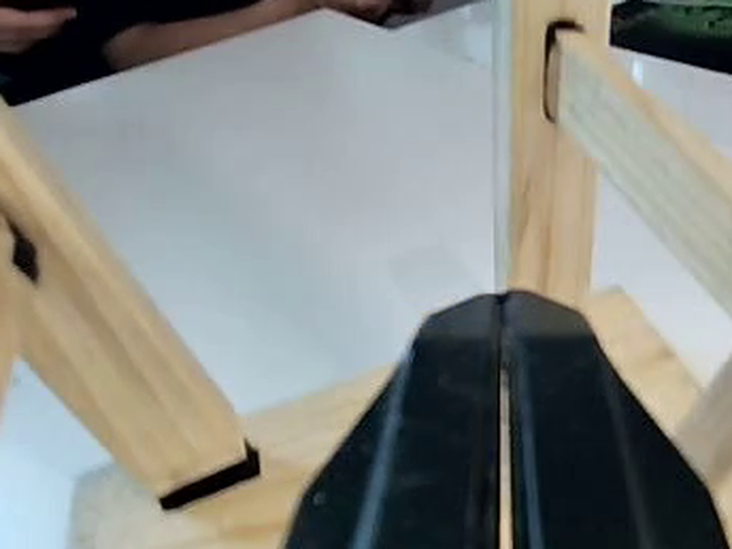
- What's the depth to the point at (109, 267)? No need to be exact. Say it as you would aloud.
- twenty-one centimetres
- does the point at (616, 132) exceed 31 centimetres in distance from the camera
- nope
- The point at (103, 256) or the point at (567, 313): which one is farther away from the camera?
- the point at (103, 256)
- Which is further into the scene, the point at (307, 518) or the point at (54, 347)?
- the point at (54, 347)
- Between the point at (54, 347) and the point at (224, 492), how far is it? No need to be exact. Say it as you would aloud.
- nine centimetres
